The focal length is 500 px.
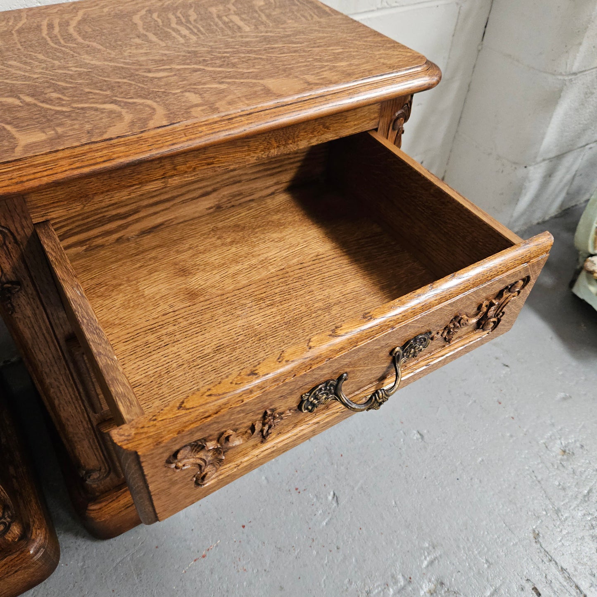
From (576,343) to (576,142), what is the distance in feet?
1.94

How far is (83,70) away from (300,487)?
2.74 ft

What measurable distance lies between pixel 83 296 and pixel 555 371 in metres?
1.18

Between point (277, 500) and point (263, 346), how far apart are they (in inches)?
21.0

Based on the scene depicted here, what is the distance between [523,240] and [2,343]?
43.1 inches

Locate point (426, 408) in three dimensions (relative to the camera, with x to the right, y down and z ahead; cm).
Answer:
(30, 26, 118)

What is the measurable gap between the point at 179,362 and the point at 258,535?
21.2 inches

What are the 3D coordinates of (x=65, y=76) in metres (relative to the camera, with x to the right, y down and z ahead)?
(-0.27, -0.26, 0.58)

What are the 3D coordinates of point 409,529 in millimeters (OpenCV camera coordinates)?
(216, 450, 966)

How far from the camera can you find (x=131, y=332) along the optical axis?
1.98ft

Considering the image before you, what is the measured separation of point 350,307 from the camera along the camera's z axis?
2.18 ft

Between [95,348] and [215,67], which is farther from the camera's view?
[215,67]

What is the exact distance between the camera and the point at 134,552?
3.04 ft

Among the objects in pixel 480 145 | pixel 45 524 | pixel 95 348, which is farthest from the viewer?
pixel 480 145

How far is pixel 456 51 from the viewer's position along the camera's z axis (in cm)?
134

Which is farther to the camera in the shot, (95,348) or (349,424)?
(349,424)

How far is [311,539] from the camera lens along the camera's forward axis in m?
0.95

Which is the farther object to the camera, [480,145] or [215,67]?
[480,145]

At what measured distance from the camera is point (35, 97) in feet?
1.77

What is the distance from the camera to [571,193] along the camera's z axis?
1681 millimetres

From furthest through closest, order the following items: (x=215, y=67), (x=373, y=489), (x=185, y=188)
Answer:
1. (x=373, y=489)
2. (x=185, y=188)
3. (x=215, y=67)

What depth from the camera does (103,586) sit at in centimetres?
88

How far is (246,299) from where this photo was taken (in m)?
0.66
